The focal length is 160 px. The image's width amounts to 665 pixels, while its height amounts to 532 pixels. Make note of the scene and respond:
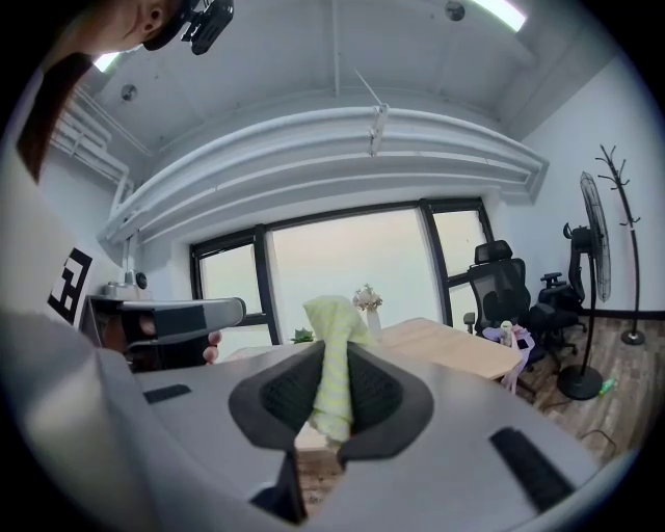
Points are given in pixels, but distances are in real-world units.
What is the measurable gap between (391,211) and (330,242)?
0.70 metres

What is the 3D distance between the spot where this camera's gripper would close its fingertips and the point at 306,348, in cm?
1.9

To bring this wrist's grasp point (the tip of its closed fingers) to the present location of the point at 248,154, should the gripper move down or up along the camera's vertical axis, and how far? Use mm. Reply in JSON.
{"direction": "up", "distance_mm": 823}

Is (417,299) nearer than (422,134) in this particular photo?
No

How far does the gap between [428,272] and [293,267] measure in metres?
1.36

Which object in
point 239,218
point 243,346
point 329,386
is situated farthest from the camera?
point 243,346

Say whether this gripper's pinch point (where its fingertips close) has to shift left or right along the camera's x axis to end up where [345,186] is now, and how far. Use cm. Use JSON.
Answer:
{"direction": "right", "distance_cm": 8.3}

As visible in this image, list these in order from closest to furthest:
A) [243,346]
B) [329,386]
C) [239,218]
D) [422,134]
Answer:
[329,386] < [422,134] < [239,218] < [243,346]

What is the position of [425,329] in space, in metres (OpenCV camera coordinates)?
(0.524, 0.367, 0.814)

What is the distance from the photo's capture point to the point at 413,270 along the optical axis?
58.03 inches

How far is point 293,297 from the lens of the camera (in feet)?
4.82

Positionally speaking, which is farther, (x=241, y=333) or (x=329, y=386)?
(x=241, y=333)

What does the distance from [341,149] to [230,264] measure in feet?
4.90

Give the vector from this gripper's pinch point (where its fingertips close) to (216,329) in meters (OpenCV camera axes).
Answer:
(-0.092, -0.001, 0.000)

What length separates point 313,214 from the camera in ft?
4.82

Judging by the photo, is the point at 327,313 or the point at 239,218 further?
the point at 239,218

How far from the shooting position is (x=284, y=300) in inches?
57.84

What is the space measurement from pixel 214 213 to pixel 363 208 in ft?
4.60

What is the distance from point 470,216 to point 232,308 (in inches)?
89.92

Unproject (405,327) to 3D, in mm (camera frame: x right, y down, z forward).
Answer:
(448, 389, 926)

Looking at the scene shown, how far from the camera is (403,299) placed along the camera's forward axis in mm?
1450

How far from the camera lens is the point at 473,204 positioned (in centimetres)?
147.3

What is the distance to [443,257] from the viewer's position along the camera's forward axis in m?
1.40

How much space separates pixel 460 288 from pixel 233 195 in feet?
7.92

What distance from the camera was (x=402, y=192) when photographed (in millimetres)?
1273

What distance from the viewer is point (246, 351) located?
35.48 inches

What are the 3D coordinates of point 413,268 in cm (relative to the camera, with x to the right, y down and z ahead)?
(76.8, 1.1, 147.6)
